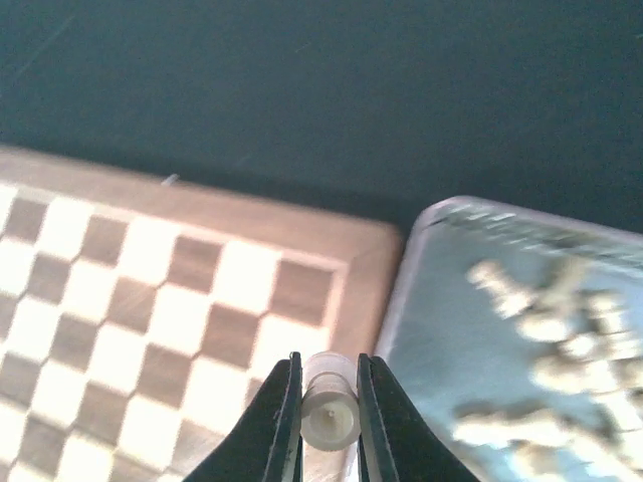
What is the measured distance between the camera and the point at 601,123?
0.625 ft

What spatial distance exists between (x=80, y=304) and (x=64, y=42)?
201 millimetres

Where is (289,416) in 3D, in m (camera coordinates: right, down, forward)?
(-0.005, 0.029, 0.065)

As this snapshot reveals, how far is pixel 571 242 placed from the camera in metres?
0.17

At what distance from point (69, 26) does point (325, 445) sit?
1.122 ft

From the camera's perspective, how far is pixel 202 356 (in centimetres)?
19.9

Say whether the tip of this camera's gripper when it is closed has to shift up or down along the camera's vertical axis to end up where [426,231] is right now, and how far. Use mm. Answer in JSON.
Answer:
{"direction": "up", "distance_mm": 39}

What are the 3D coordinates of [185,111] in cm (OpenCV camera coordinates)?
(-8.4, -8.3, 25.1)

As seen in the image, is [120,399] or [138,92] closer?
[120,399]

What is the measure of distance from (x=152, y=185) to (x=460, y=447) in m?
0.21

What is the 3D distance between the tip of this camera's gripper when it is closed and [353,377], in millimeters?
7

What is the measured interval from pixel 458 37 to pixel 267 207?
0.14 meters

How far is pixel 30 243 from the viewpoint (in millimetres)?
237

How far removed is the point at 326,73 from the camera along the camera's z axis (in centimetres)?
23.0

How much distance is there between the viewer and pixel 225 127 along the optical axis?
0.793ft

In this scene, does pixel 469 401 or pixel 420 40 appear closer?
pixel 469 401

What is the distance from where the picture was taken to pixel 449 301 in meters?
0.19

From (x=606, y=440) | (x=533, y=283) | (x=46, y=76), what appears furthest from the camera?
(x=46, y=76)

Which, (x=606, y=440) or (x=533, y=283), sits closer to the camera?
(x=606, y=440)

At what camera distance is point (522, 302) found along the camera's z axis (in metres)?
0.18

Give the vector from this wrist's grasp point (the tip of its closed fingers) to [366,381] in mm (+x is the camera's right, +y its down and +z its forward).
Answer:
(7, -6, -19)

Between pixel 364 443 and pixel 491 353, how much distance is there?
0.436 feet

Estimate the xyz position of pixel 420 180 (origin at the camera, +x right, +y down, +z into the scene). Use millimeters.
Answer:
(55, -33, 208)

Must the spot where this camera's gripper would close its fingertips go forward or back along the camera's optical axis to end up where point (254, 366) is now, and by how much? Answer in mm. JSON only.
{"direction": "forward", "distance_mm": 96}

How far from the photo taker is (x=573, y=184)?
19.0 cm

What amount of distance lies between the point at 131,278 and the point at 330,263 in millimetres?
112

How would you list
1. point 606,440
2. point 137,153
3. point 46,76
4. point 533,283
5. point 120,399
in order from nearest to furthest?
point 606,440 < point 533,283 < point 120,399 < point 137,153 < point 46,76
